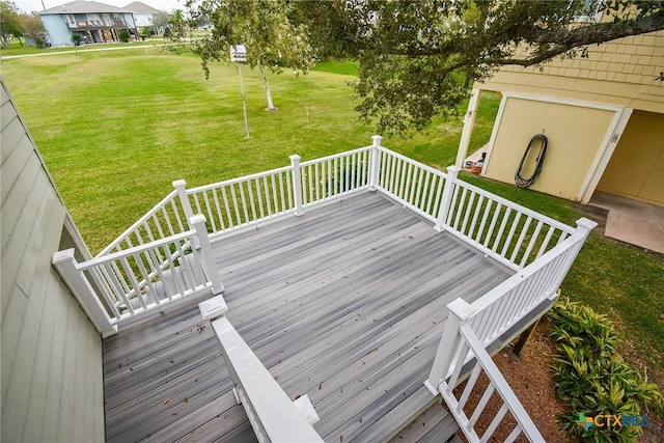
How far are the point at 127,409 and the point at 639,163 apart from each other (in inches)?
416

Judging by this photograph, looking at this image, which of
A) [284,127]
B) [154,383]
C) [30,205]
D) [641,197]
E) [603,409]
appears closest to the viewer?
[30,205]

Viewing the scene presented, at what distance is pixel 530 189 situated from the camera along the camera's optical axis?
7.74 metres

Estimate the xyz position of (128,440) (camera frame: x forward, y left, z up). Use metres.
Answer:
(2.45, 1.67, -1.79)

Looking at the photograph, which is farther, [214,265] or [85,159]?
[85,159]

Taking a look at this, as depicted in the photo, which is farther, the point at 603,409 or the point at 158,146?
the point at 158,146

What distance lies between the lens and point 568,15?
3.24m

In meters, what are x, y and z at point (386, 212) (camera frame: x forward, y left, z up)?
(5.49, -1.00, 0.17)

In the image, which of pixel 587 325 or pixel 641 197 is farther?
pixel 641 197

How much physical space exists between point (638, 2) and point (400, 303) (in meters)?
3.48

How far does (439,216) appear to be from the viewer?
4.88 m

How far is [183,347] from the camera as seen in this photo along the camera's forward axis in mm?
3156

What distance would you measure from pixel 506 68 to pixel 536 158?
226 cm

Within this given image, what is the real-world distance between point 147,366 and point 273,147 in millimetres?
8441

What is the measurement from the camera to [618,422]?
3266 millimetres

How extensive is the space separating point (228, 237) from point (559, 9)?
502 centimetres

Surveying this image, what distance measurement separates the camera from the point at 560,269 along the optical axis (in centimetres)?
342

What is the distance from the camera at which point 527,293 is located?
308cm

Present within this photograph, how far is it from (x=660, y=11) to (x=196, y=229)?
4541 millimetres

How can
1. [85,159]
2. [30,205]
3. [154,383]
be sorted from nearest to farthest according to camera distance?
[30,205] → [154,383] → [85,159]

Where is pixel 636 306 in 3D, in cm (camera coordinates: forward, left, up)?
(472, -480, -134)

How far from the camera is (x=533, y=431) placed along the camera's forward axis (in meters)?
1.84

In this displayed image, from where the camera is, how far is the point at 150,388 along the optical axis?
9.19 ft
